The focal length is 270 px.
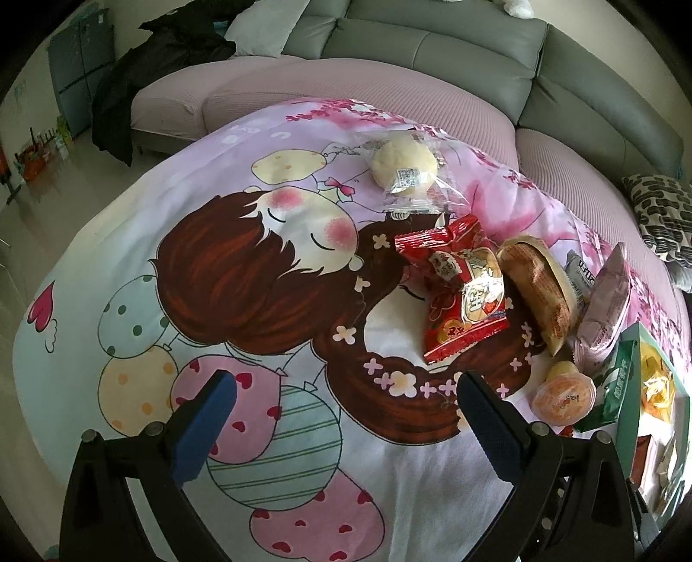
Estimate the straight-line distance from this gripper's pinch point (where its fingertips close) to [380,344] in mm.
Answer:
31

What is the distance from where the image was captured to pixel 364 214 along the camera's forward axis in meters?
0.196

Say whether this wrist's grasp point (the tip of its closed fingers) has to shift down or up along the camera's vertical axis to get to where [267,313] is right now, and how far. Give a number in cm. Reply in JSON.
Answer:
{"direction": "up", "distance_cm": 2.5}

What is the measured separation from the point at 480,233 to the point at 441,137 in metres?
0.240

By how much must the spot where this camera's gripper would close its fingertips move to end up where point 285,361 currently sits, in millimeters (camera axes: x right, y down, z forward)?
(-32, 0, 8)

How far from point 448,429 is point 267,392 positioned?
0.103m

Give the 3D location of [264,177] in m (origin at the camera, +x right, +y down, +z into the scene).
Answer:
(-0.069, -0.102, 0.204)

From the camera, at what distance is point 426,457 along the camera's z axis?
0.120 meters

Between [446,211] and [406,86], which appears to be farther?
[406,86]

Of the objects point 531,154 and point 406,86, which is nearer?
point 531,154

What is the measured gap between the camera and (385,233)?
7.56 inches

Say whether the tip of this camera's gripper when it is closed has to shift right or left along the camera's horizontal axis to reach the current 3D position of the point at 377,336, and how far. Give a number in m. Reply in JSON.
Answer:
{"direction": "right", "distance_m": 0.019}

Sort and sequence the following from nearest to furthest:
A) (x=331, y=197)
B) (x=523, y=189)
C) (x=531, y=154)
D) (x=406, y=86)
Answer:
1. (x=331, y=197)
2. (x=523, y=189)
3. (x=531, y=154)
4. (x=406, y=86)

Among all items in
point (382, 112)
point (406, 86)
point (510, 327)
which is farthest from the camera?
point (406, 86)

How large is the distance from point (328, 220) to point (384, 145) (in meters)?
0.082

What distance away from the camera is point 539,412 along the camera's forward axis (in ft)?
0.436

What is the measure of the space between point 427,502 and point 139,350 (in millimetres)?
186

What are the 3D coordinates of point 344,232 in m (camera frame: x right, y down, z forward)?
(-0.001, -0.046, 0.187)

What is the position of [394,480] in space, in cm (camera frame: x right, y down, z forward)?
(2.6, 9.5, 11.3)

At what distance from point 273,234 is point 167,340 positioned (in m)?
0.101

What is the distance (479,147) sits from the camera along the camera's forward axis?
0.347 meters

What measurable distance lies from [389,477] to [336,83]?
0.627 meters

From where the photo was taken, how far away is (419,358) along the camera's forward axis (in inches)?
5.91

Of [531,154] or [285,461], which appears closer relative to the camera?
[285,461]

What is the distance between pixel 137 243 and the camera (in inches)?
6.28

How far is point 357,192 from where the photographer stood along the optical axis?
0.669 ft

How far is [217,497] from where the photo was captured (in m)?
0.096
